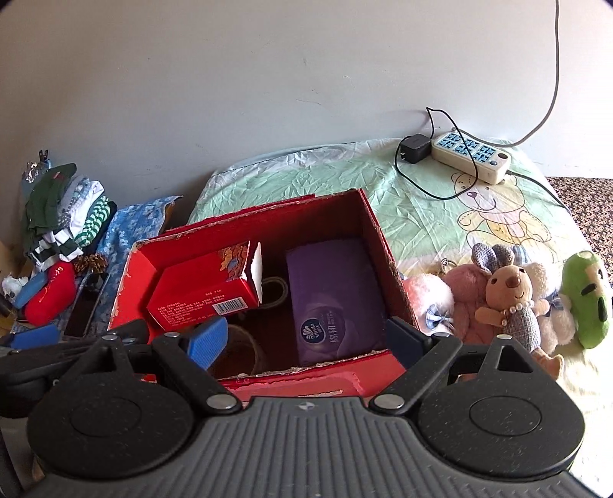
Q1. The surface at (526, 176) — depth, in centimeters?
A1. roughly 43.6 cm

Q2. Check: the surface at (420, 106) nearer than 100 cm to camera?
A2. yes

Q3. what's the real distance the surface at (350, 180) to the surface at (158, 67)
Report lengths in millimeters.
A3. roughly 498 mm

